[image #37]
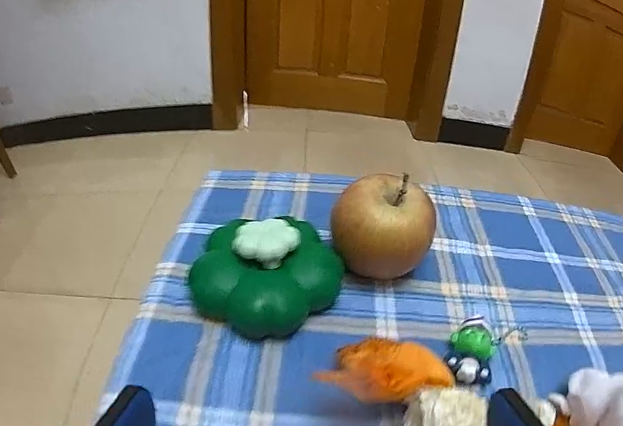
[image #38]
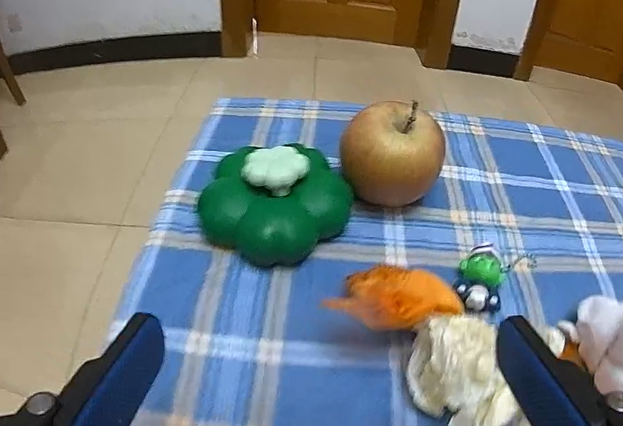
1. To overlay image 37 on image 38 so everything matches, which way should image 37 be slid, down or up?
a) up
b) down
a
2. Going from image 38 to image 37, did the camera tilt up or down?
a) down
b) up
b
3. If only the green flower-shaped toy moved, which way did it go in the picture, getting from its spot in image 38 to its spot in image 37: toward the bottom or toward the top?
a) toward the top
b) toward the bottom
b
